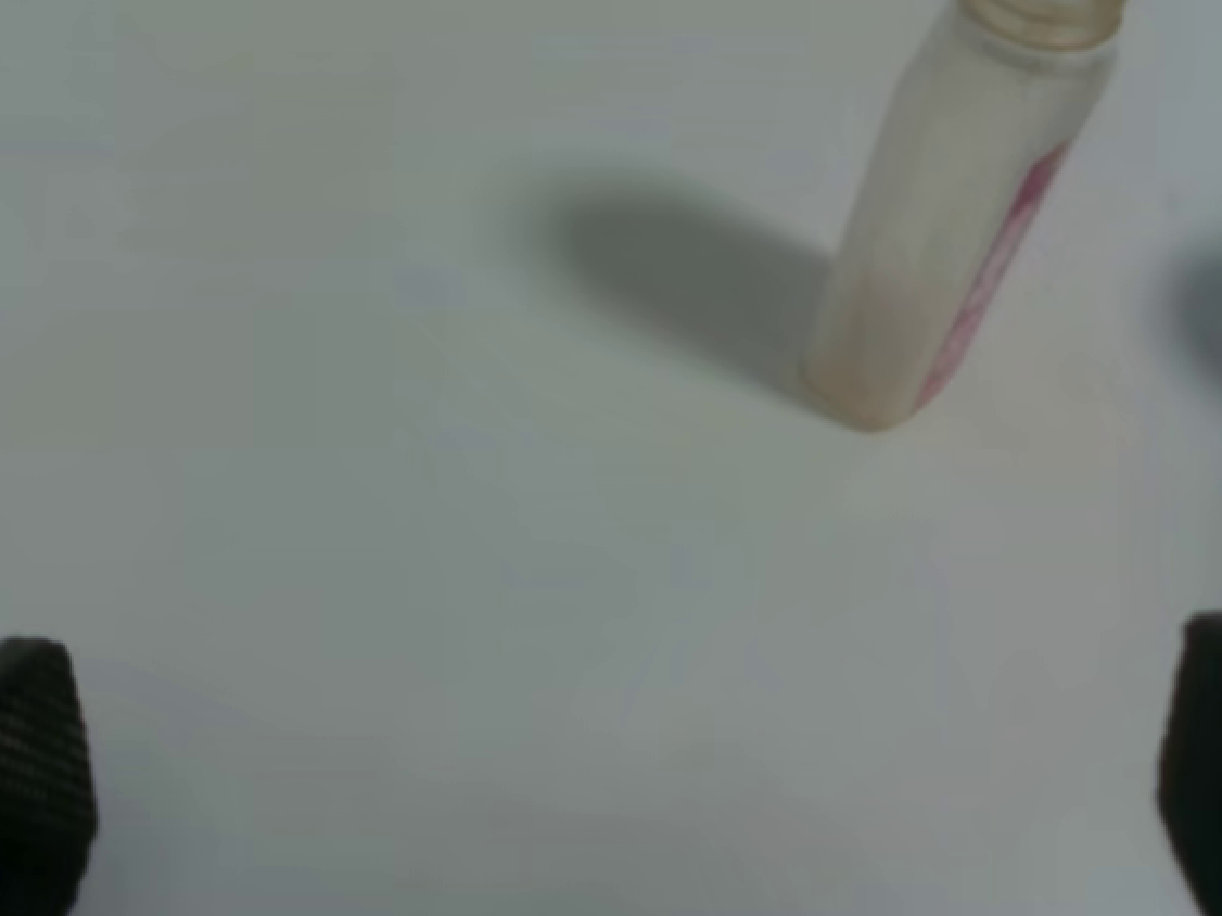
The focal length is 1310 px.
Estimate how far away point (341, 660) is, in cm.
35.2
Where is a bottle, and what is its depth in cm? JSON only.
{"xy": [997, 94], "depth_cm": 30.4}
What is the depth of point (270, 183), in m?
0.46
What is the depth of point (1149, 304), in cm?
45.0
